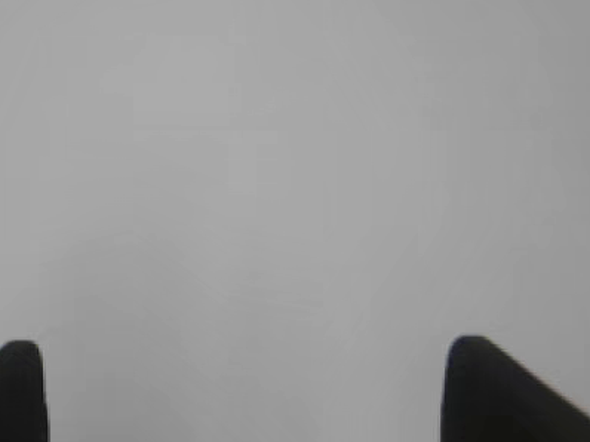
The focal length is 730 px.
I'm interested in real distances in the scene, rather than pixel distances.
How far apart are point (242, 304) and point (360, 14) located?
288mm

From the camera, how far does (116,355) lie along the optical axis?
37.9 cm

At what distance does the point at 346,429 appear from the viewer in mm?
369

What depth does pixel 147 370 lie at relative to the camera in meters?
0.376

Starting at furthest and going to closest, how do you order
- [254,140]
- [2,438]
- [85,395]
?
[254,140] > [85,395] > [2,438]

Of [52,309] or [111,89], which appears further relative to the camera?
[111,89]

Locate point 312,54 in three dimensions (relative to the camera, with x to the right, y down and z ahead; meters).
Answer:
(0.013, -0.126, 0.546)

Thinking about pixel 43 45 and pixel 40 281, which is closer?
pixel 40 281

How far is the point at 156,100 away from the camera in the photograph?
50.1cm

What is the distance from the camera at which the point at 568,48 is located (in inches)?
22.61

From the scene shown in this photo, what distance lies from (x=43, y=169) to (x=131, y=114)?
0.073m

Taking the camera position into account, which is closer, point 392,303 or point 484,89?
point 392,303

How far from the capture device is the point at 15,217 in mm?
427

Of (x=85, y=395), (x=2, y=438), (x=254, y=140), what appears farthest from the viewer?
(x=254, y=140)

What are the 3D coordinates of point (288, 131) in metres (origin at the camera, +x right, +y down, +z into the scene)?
(-0.004, -0.061, 0.493)

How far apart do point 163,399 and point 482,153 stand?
266mm

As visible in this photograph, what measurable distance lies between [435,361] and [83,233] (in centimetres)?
21.0

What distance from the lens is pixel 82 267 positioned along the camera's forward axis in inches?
16.13

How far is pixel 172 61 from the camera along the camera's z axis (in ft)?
1.732

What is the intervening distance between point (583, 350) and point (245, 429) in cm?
18.6

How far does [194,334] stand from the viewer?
0.391 metres

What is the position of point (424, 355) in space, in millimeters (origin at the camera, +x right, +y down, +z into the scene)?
(68, 70, 399)

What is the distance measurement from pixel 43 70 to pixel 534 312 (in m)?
0.360
